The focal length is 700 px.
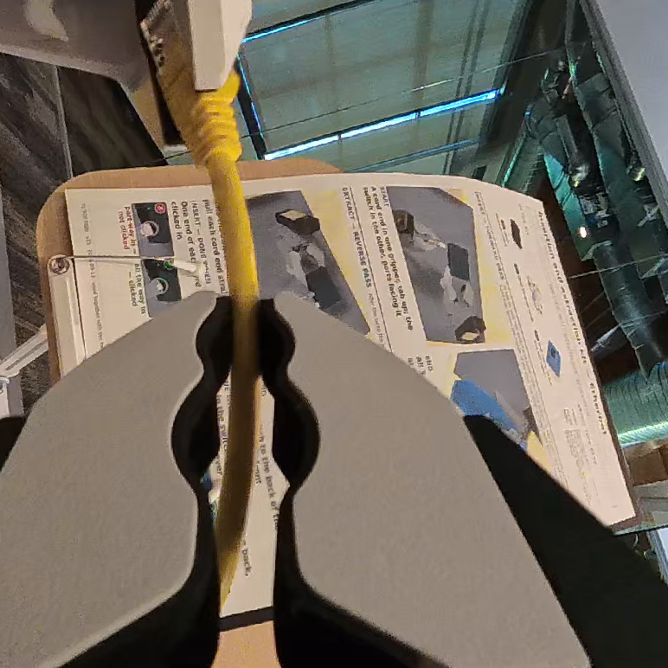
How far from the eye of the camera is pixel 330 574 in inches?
2.91

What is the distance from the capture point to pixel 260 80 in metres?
4.95

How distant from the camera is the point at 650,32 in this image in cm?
308.0

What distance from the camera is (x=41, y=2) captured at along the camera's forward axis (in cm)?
16.0

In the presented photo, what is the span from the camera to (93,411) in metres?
0.09

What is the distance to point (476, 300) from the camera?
0.54 meters

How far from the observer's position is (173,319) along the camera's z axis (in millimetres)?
115

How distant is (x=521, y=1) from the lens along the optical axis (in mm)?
4858

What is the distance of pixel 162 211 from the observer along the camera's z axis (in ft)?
1.53
